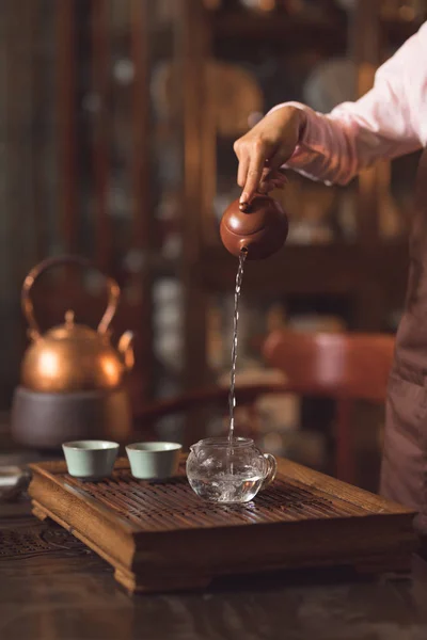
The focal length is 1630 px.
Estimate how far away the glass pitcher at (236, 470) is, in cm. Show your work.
Edge pixels: (185, 470), (276, 470)
Physical size ≈ 9.6 cm
Size in pixels = 276 - 185 = 91 px
Depth = focal length × physical size / size in pixels = 1630 × 9.6 / 91 = 172.0 cm
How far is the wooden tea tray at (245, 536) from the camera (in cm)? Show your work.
Edge pixels: (36, 515), (414, 515)
Physical size ≈ 38.1 cm
Size in pixels = 414 - 36 = 378 px
Depth = focal length × physical size / size in pixels = 1630 × 38.1 / 378 = 164.3 cm
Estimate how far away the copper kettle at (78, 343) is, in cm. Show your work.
Edge pixels: (74, 255), (74, 391)
Physical size ≈ 20.7 cm
Size in pixels = 391 - 255 = 136 px
Depth = focal length × physical size / size in pixels = 1630 × 20.7 / 136 = 248.1 cm
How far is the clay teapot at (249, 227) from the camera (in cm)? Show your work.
Edge pixels: (219, 227), (288, 227)
Physical size ≈ 7.9 cm
Size in pixels = 288 - 219 = 69 px
Depth = focal length × physical size / size in pixels = 1630 × 7.9 / 69 = 186.6 cm
